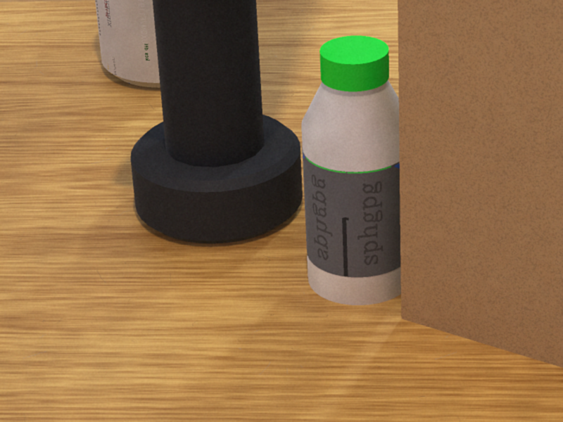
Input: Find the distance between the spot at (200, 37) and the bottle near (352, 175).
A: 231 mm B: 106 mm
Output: B
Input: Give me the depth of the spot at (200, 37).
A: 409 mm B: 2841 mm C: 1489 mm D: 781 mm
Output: D
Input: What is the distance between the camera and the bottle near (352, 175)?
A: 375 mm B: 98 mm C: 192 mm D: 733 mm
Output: D
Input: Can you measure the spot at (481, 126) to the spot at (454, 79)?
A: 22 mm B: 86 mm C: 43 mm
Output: A
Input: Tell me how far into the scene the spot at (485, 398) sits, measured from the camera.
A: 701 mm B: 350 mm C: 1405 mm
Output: A
